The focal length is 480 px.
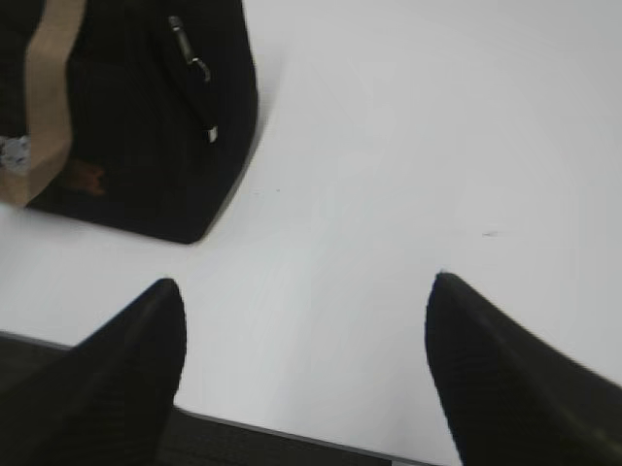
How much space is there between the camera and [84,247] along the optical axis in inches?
14.13

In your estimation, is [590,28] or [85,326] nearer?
[85,326]

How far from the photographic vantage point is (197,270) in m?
0.348

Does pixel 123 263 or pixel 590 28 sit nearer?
pixel 123 263

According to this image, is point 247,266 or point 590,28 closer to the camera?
point 247,266

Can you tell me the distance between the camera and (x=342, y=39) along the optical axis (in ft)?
1.572

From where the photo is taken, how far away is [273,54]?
0.467 m

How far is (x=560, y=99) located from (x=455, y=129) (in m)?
0.106

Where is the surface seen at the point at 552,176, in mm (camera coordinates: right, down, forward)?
(195, -32, 391)

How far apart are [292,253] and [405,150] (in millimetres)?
136

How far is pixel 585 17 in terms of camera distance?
0.497m

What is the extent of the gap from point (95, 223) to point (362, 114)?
240 mm

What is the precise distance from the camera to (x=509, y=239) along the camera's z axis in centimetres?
36.0

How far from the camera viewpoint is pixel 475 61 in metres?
0.462

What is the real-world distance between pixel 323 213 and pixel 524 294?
156 millimetres

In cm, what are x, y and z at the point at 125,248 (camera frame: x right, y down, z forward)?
(-14.0, 2.5, 35.9)

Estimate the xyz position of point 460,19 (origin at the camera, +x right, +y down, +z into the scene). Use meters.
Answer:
(0.151, -0.201, 0.495)

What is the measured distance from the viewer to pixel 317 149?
0.406 meters

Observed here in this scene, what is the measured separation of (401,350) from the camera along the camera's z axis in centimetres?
31.7

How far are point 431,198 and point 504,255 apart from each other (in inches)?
2.74

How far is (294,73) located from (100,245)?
0.762 ft
